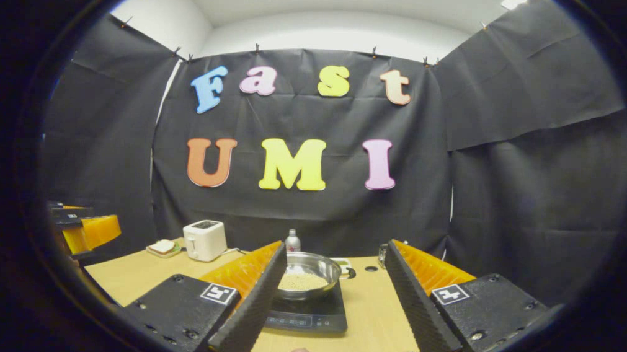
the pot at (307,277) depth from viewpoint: 23.2 inches
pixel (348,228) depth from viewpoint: 40.0 inches
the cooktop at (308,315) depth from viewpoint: 15.2 inches
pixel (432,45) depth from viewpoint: 52.8 inches
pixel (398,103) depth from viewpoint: 42.9 inches
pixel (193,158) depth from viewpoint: 41.5 inches
